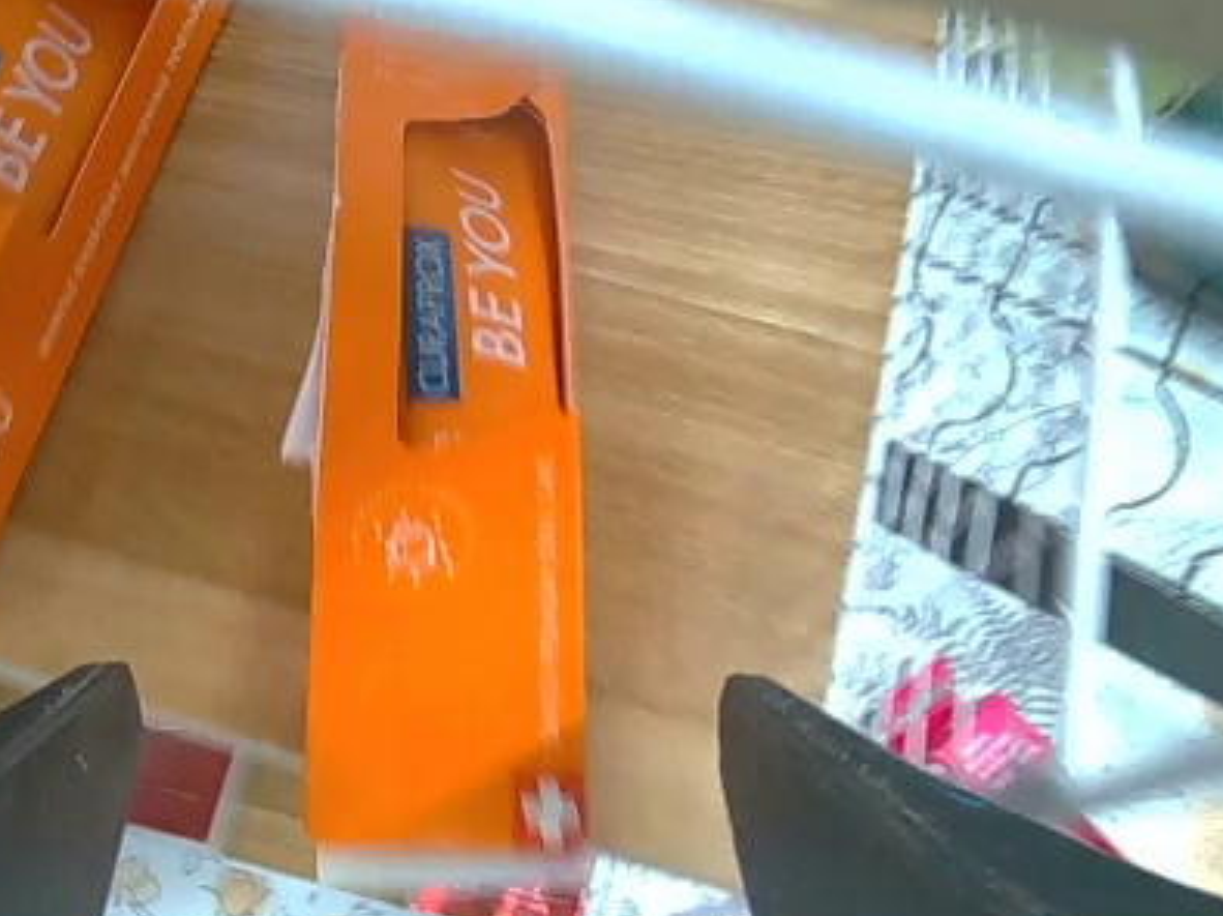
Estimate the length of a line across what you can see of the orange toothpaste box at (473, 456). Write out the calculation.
True size ≈ 3.7 cm
Opposite edges: (315, 461), (579, 454)
Size in the image = sqrt((579 - 315)^2 + (461 - 454)^2) = 264 px
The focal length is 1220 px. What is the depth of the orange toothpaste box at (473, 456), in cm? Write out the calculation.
Depth = focal length * true size / size in the image = 1220 * 3.7 / 264 = 17.1 cm
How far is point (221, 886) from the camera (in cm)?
42.0
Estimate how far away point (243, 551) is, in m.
0.196
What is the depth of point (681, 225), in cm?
22.2
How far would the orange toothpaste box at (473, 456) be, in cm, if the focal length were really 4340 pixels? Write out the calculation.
Depth = focal length * true size / size in the image = 4340 * 3.7 / 264 = 60.8 cm
